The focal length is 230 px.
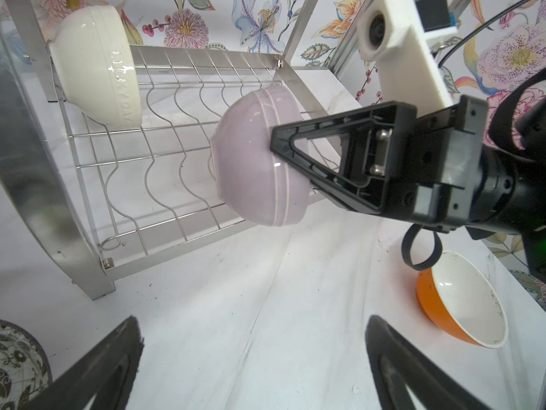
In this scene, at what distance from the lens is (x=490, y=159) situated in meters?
0.158

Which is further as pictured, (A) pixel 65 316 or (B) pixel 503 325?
(B) pixel 503 325

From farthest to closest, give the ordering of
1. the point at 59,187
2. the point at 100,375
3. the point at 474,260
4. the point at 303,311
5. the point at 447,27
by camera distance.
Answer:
the point at 474,260, the point at 303,311, the point at 447,27, the point at 59,187, the point at 100,375

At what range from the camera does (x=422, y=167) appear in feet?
0.441

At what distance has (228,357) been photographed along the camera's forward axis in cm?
23.3

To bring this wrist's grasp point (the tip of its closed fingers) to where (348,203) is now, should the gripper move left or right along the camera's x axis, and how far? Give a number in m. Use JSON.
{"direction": "right", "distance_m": 0.059}

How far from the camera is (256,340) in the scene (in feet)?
0.823

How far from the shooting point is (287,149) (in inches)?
6.05

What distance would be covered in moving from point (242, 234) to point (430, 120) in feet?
0.745

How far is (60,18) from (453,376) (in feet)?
2.367

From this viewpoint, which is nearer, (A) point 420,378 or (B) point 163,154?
(A) point 420,378

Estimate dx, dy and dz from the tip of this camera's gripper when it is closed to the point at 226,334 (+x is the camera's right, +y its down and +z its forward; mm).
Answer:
(-41, 78, 146)

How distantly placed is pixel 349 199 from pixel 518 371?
456 millimetres

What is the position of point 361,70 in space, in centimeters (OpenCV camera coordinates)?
(25.3, -36.6, 68.6)

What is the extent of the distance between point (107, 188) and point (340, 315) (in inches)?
12.78

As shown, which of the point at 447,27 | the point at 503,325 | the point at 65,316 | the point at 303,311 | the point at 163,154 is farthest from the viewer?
the point at 503,325

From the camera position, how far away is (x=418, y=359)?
0.075 meters

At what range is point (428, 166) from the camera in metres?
0.131

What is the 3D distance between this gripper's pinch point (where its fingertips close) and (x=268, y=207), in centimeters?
9.5

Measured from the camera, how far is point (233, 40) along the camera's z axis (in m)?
0.497

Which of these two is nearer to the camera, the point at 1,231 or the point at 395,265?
the point at 1,231

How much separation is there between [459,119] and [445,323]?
29.6cm

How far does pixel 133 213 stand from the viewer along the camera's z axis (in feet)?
0.850

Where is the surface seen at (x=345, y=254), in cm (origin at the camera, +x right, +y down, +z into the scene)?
(10.6, 6.9, 35.9)

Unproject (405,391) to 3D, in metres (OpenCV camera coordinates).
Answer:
(0.045, 0.059, 0.084)

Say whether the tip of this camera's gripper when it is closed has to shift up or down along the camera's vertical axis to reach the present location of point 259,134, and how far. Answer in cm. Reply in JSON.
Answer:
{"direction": "up", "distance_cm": 9.5}
